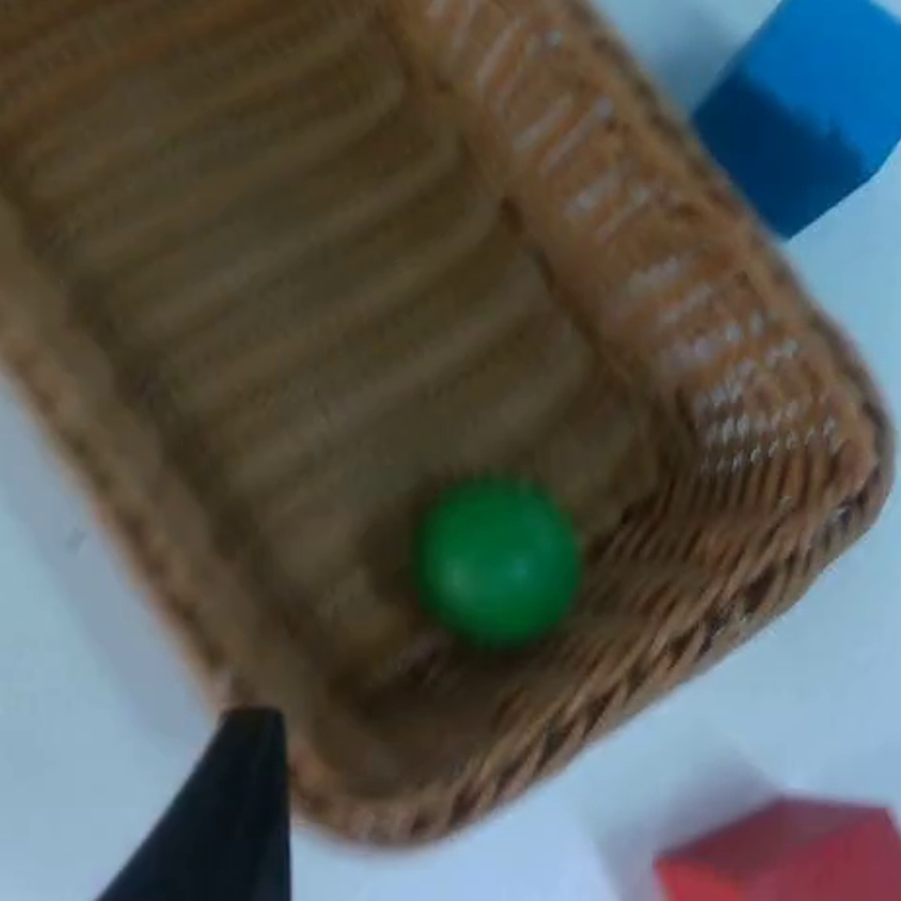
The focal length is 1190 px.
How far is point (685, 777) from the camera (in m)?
0.340
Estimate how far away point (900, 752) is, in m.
0.349
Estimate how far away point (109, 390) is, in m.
0.324
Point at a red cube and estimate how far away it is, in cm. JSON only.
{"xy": [800, 851], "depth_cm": 30.1}
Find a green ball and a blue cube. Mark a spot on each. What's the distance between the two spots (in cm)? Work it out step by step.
Green ball: at (497, 565), depth ≈ 31.3 cm
Blue cube: at (829, 84), depth ≈ 33.3 cm
Offset across the image ≈ 16.2 cm
Depth offset = 33.3 - 31.3 = 2.0 cm
Distance = √(offset across the image² + depth offset²) = √(16.2² + 2.0²) = 16.3 cm
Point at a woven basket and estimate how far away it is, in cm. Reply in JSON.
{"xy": [312, 244], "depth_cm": 34.4}
